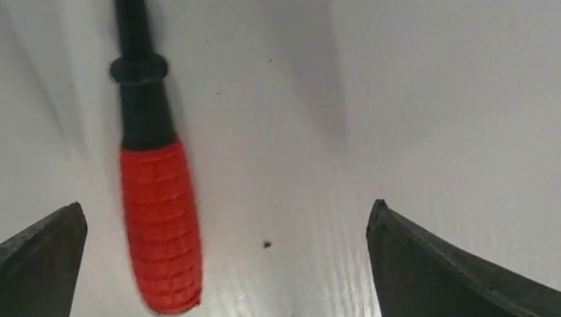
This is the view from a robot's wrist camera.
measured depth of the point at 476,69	0.159m
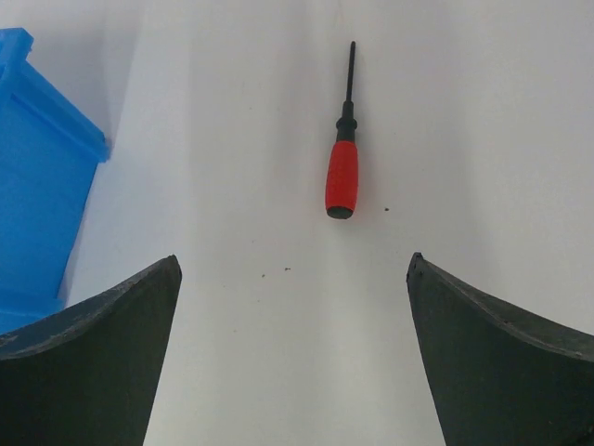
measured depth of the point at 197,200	0.322m
